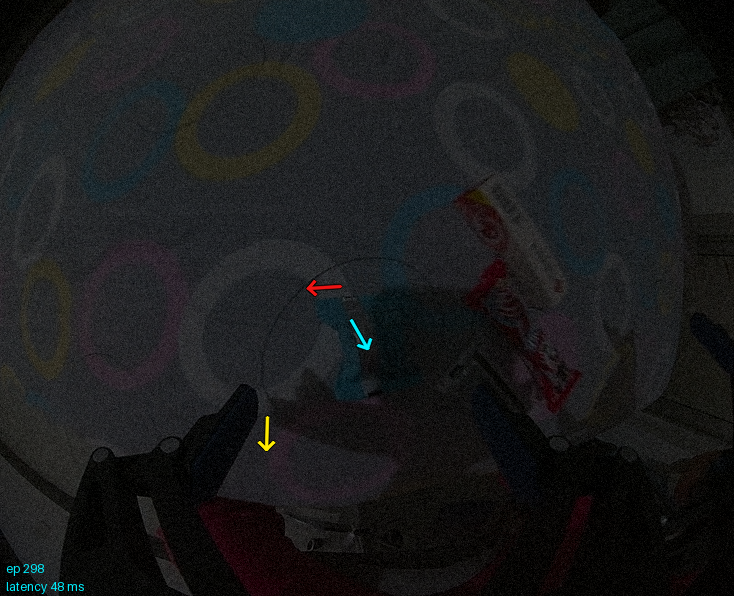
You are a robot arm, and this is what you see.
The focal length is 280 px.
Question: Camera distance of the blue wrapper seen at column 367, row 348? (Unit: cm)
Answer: 14.2

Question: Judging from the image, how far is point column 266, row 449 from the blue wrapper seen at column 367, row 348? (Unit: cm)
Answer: 10.4

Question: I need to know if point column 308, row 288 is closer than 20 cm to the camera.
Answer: yes

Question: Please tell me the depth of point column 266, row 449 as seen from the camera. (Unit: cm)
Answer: 16.6

